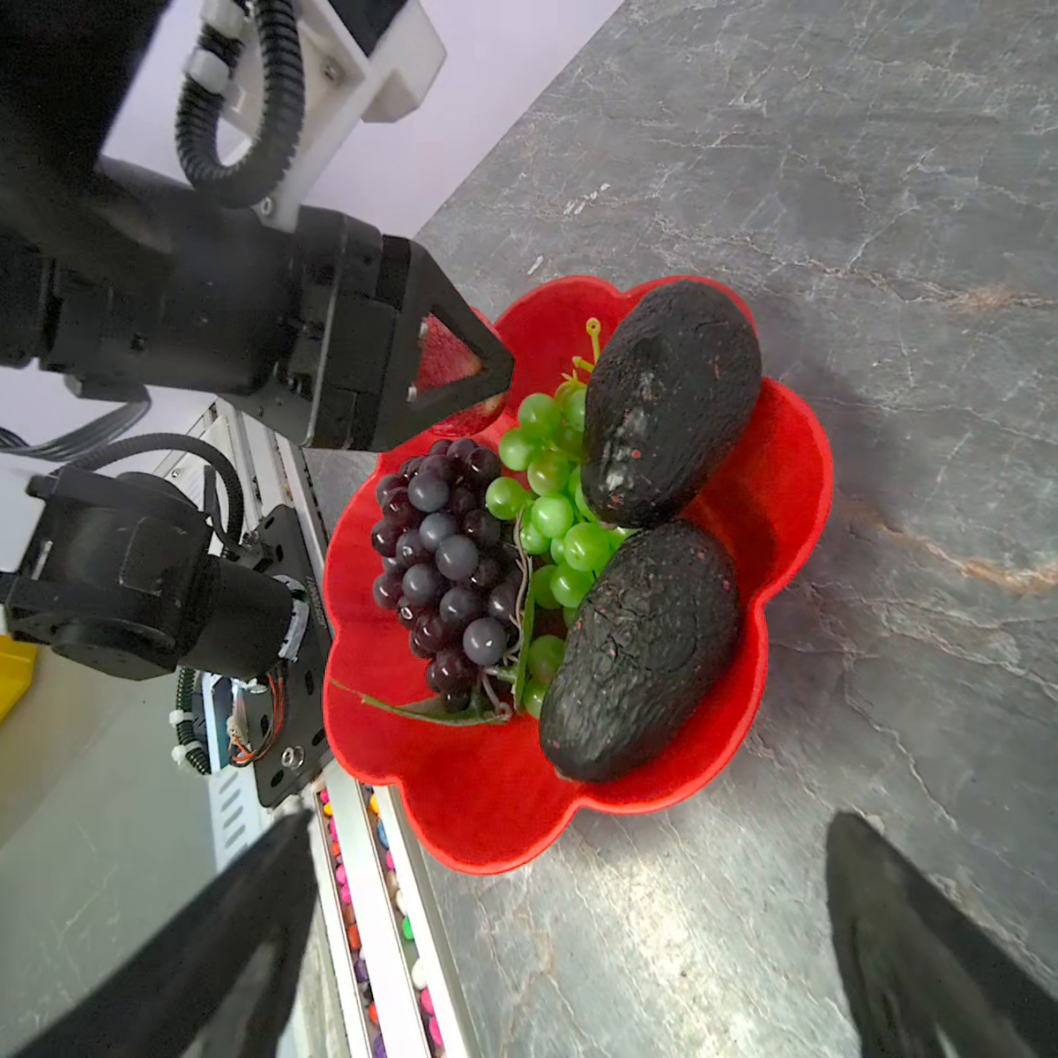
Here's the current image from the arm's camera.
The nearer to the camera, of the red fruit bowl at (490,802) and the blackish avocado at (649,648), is the blackish avocado.
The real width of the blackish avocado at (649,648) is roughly 4.8 centimeters.
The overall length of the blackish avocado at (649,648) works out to 9.0 centimeters.
